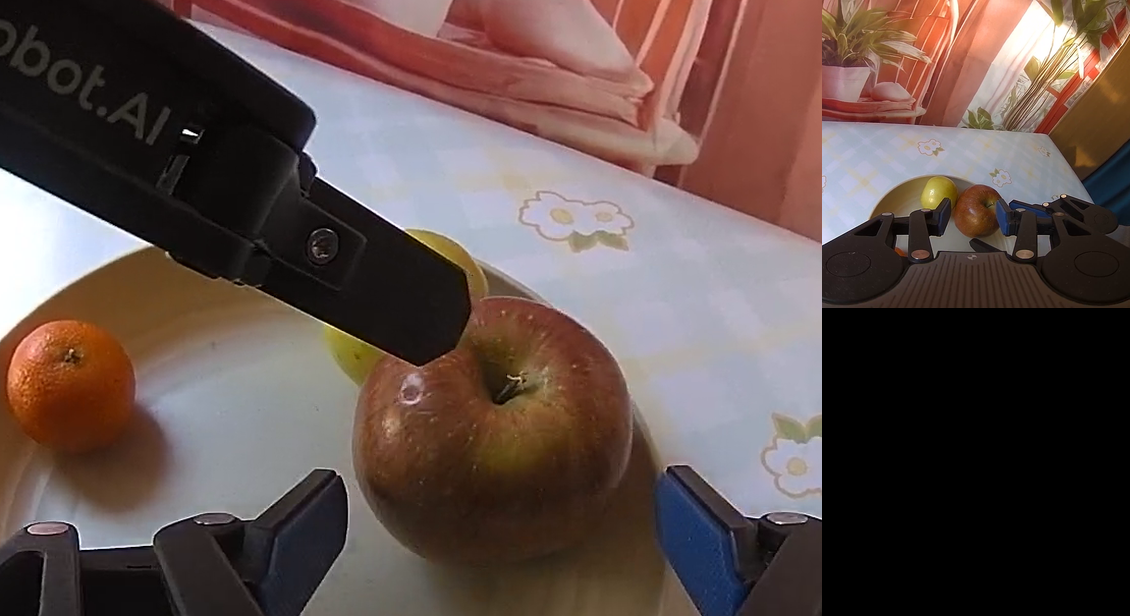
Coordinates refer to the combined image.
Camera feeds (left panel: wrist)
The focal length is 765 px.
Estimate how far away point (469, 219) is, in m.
0.298
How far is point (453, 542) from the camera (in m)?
0.158
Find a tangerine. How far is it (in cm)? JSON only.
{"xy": [71, 384], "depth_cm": 17.8}
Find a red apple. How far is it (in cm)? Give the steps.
Location: (494, 437)
Edge pixels: (371, 510), (620, 370)
Span in pixels = √((620 − 371)² + (510 − 370)²) = 286 px
Actual span ≈ 6.3 cm
Distance from the camera = focal length × actual span / span in pixels = 765 × 6.3 / 286 = 16.9 cm
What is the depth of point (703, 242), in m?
0.308
